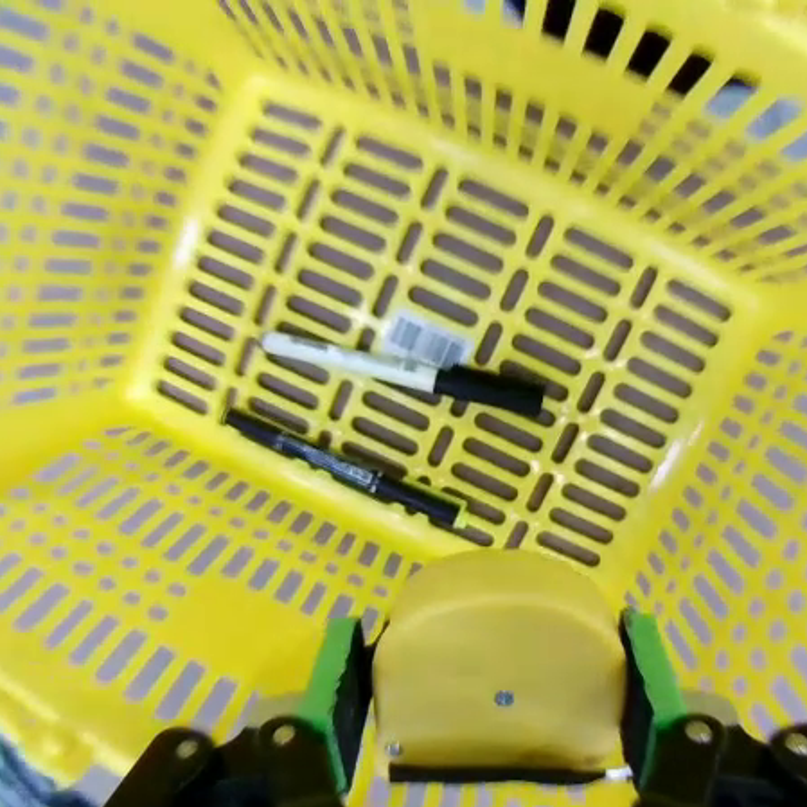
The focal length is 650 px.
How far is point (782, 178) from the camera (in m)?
0.167
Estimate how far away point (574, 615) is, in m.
0.119
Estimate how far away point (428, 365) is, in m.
0.295
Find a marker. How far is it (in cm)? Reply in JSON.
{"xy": [471, 385], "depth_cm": 29.1}
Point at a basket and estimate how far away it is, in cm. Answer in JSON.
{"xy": [766, 256], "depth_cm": 23.4}
